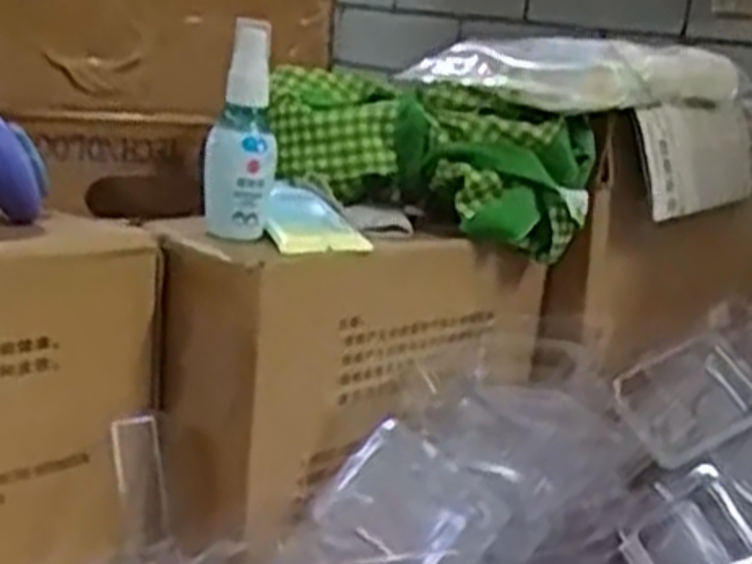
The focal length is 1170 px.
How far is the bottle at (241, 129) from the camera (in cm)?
66.0
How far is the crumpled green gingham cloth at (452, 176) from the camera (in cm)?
77.7
